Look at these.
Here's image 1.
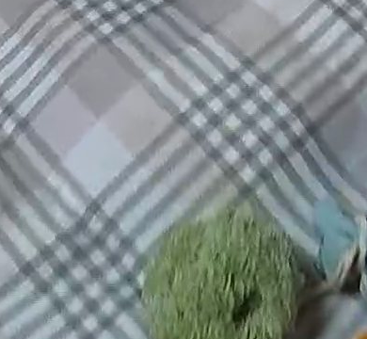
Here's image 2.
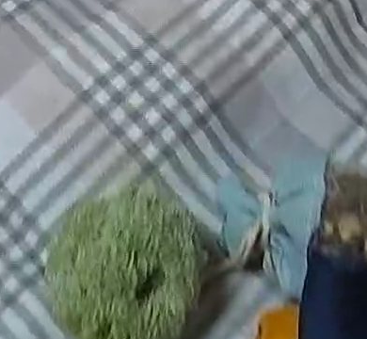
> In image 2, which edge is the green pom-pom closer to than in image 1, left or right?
left
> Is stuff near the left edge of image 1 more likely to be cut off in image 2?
yes
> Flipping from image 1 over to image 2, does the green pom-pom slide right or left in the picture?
left
